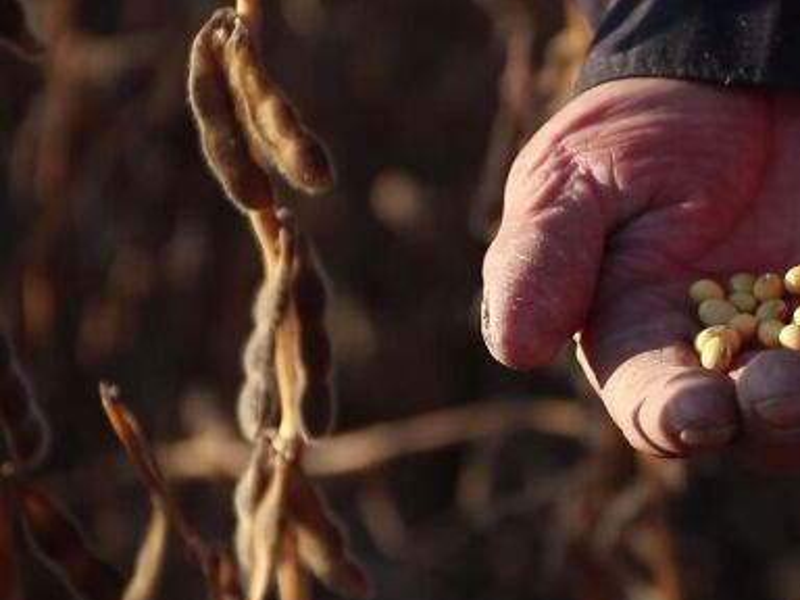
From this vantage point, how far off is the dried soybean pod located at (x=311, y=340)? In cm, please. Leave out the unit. 61.6
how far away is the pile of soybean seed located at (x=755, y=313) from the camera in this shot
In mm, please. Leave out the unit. 600
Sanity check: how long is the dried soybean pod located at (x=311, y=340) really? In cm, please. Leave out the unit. 4.2
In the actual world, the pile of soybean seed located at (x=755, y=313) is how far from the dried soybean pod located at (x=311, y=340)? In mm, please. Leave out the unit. 94
